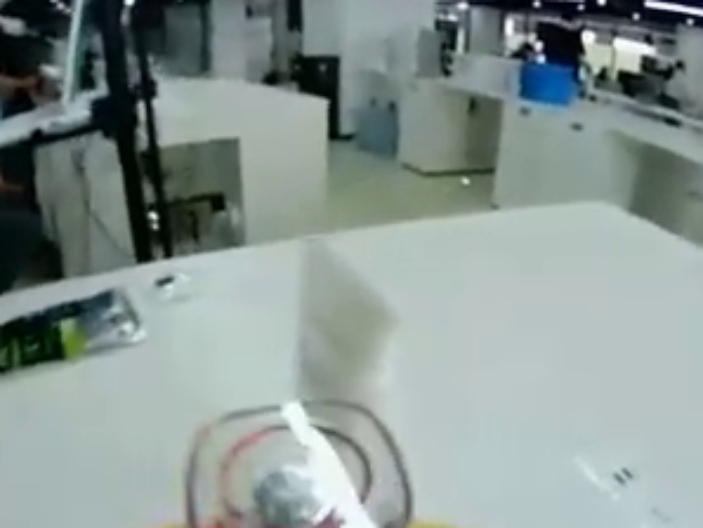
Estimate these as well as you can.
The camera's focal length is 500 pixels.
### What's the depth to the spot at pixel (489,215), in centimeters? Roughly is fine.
About 77 cm

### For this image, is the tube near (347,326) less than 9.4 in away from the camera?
Yes

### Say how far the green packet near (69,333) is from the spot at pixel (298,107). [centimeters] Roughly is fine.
About 172 cm

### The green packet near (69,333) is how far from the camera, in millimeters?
About 426 mm

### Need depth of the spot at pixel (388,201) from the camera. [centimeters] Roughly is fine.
About 308 cm

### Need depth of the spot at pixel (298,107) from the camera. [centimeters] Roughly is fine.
About 198 cm

